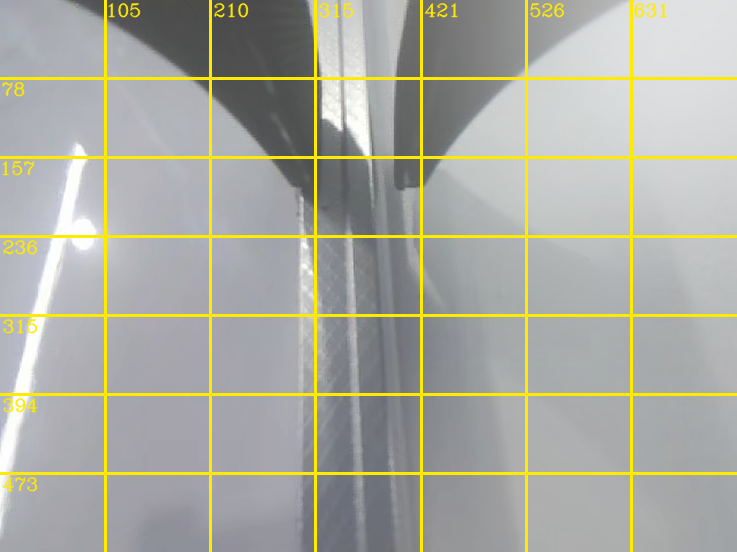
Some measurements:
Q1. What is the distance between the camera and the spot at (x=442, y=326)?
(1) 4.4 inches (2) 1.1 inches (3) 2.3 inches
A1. 1

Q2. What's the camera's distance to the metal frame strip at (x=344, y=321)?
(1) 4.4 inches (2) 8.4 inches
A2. 1

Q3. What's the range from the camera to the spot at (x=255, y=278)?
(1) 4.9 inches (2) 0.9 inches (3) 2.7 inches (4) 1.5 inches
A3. 1

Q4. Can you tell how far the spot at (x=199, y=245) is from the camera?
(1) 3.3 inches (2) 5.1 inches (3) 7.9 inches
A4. 2

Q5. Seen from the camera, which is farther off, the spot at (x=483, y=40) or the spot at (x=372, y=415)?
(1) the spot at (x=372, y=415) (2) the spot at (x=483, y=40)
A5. 1

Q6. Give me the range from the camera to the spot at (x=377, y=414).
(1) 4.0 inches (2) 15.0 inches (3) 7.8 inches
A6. 1

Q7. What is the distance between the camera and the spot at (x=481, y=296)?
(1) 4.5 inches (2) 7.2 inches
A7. 1

